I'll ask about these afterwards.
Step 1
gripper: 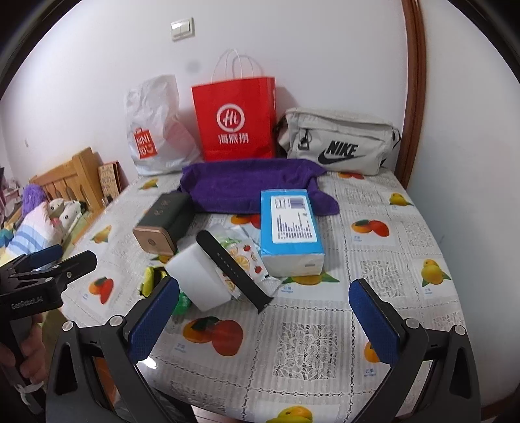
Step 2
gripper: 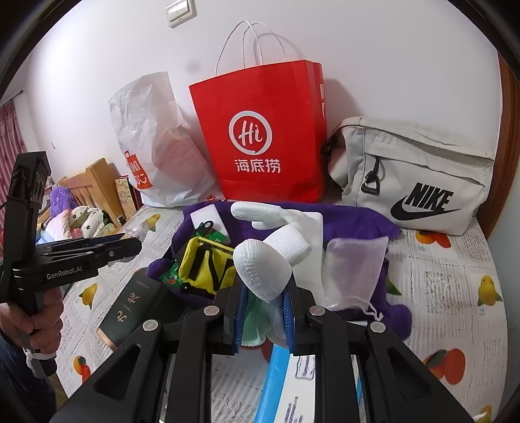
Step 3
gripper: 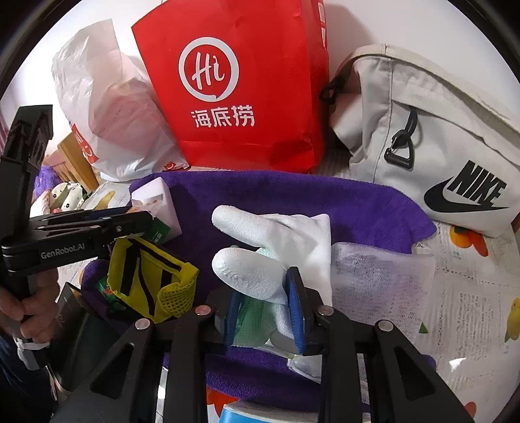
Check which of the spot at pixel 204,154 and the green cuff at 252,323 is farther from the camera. The spot at pixel 204,154
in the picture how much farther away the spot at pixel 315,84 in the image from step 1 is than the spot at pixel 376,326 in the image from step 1 45.6cm
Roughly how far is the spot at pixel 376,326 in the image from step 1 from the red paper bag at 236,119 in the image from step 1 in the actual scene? 58.2cm
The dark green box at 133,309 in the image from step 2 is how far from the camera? 19.9cm
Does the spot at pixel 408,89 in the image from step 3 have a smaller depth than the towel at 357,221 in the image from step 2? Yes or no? Yes
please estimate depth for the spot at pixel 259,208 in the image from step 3 23.5cm
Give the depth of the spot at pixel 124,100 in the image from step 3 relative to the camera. 22.0cm
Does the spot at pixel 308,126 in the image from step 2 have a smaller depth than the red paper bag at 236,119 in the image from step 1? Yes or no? Yes
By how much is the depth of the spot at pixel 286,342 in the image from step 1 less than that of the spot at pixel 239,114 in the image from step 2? 9.0cm
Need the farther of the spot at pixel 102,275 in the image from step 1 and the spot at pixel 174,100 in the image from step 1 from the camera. The spot at pixel 174,100 in the image from step 1
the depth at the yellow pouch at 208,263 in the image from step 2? 27.8cm
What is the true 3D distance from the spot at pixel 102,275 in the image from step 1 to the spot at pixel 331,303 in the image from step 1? 42.4cm
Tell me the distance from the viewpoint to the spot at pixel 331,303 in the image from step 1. 25.6cm
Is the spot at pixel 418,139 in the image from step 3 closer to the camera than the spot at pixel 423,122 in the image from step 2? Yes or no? Yes
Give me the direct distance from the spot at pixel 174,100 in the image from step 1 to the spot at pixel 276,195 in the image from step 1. 44.5cm
